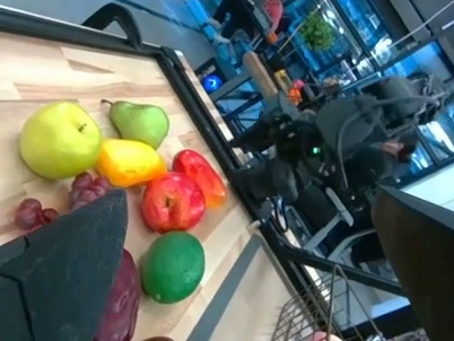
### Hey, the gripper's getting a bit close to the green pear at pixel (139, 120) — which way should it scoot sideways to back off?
Right

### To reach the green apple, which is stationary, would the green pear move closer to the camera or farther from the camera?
Closer

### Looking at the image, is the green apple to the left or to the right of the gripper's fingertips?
Left

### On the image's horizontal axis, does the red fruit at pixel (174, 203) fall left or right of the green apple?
Right

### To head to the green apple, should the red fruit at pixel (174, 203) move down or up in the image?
Up

